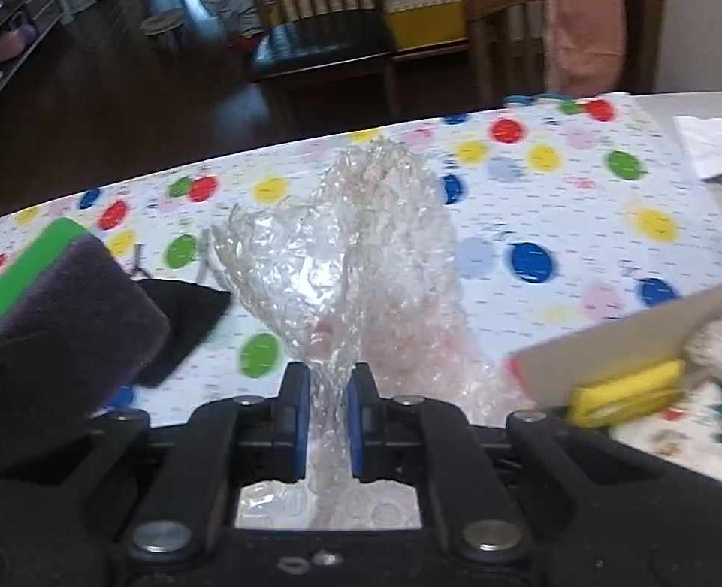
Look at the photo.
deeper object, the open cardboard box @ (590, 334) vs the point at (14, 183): the point at (14, 183)
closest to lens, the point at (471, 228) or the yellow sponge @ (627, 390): the yellow sponge @ (627, 390)
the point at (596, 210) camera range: 21.1 inches
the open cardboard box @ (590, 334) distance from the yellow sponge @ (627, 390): 3.0 inches
